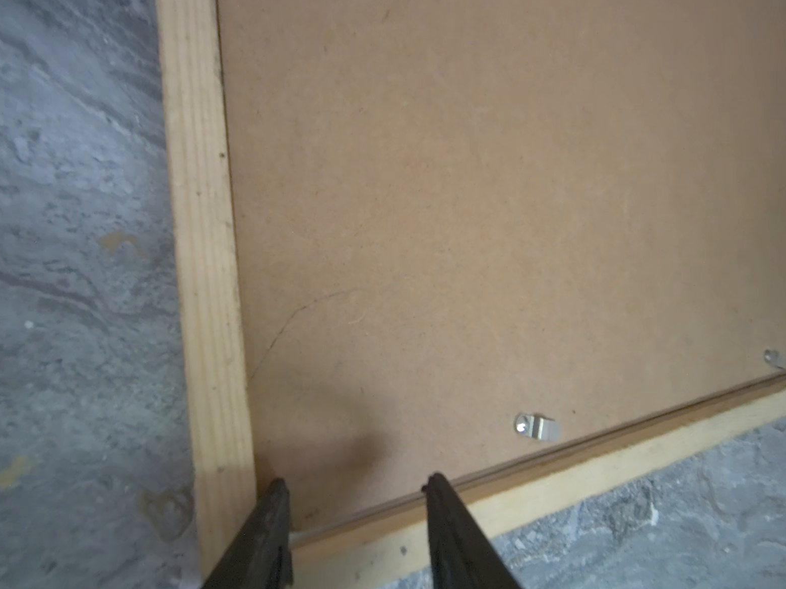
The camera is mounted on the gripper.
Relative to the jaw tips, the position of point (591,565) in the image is lower.
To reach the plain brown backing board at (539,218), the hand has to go right.
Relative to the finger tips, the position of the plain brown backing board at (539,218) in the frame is higher.
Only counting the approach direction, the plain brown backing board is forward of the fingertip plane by 82 mm.
